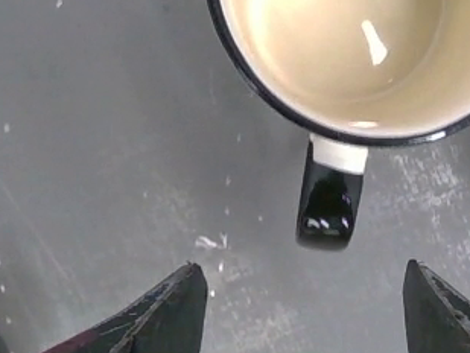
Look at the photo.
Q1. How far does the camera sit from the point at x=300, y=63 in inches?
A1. 8.8 inches

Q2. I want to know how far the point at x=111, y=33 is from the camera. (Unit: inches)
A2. 9.2 inches

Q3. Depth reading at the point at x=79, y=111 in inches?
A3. 9.3 inches

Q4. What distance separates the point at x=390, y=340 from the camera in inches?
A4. 9.5 inches

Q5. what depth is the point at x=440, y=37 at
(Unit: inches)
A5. 8.3 inches

